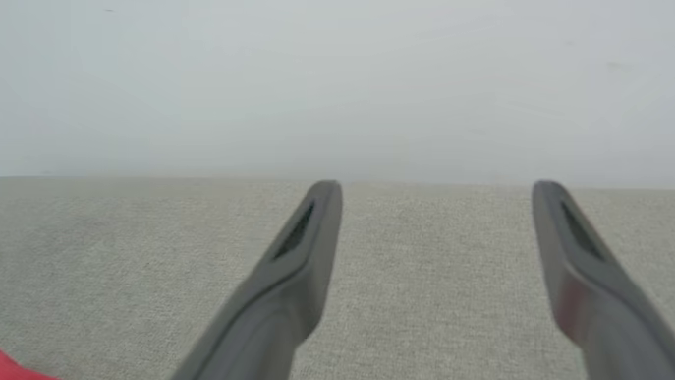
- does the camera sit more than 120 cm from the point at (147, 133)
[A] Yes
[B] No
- B
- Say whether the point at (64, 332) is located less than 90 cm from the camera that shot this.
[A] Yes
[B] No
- A
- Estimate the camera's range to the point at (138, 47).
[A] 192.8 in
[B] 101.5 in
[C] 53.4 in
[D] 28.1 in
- D
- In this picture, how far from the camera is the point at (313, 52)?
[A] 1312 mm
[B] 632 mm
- B
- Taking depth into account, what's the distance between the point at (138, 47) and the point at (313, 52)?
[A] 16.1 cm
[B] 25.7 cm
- B
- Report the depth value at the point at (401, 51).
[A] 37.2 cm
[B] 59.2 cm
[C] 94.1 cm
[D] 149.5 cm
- B
